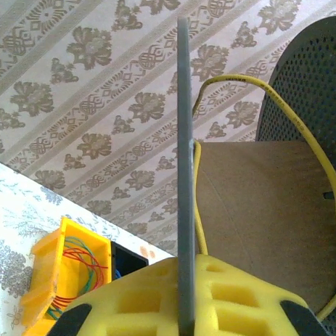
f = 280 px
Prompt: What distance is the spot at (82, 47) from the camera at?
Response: 17.2 inches

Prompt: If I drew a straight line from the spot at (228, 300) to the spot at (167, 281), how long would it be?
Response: 0.6 inches

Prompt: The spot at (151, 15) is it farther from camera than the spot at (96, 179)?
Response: nope

